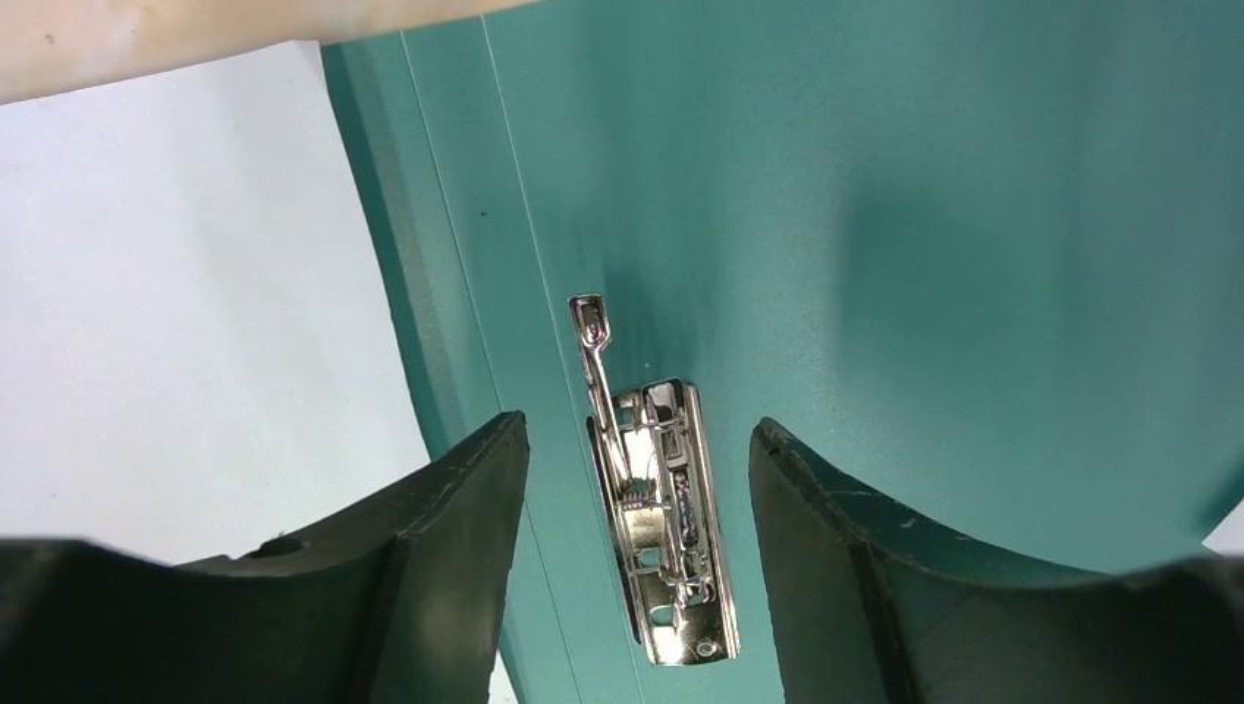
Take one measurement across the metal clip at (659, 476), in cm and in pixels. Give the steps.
Physical size ~ 3.3 cm
Edges: (600, 486), (708, 468)
Size in the image = sqrt((708 - 600)**2 + (486 - 468)**2) = 109 px
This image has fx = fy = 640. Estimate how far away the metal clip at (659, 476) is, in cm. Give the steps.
Distance from the camera = focal length * physical size / size in the image = 640 * 3.3 / 109 = 19.4 cm
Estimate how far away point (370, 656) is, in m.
0.07
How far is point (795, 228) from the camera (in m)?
0.17
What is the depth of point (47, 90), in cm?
16.3
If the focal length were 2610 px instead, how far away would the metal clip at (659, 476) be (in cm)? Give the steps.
Distance from the camera = focal length * physical size / size in the image = 2610 * 3.3 / 109 = 79.0 cm
